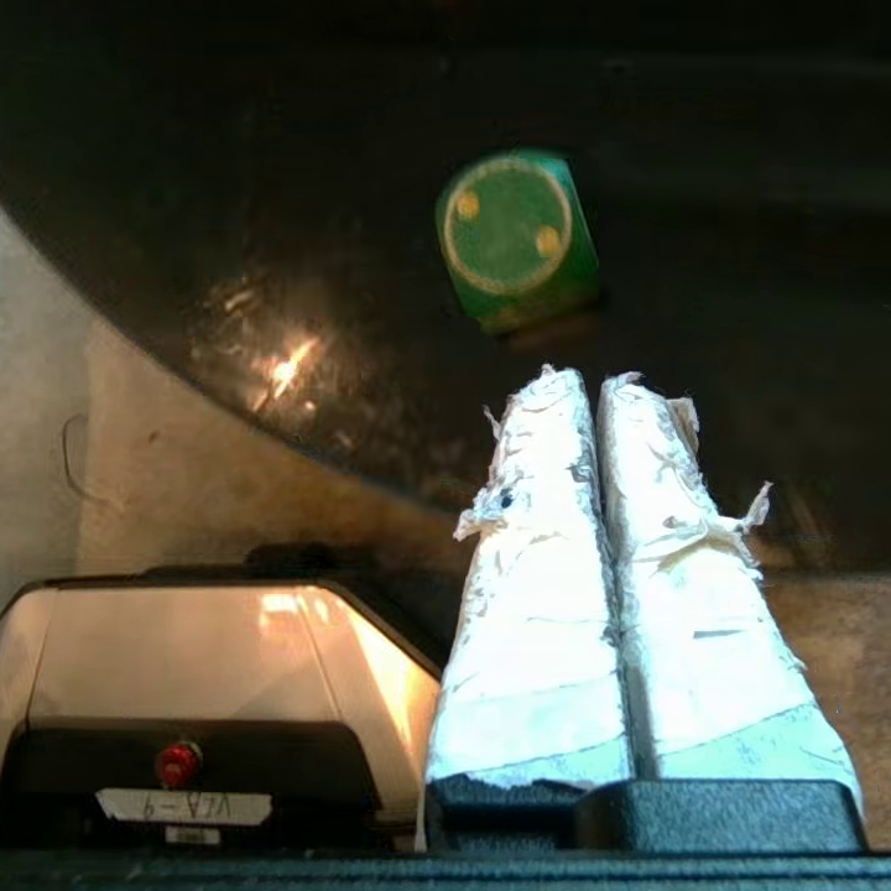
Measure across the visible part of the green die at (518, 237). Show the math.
Physical span ≈ 5.0 cm
Edges: (445, 261), (583, 217)
Apparent span = √((583 - 445)² + (261 - 217)²) = 145 px
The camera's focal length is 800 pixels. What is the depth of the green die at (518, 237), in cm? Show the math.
Depth = focal length × physical span / apparent span = 800 × 5.0 / 145 = 27.6 cm
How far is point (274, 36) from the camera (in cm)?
35.5
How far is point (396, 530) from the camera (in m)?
0.800
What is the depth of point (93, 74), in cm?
36.8
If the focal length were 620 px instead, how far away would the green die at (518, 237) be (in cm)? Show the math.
Depth = focal length × physical span / apparent span = 620 × 5.0 / 145 = 21.4 cm
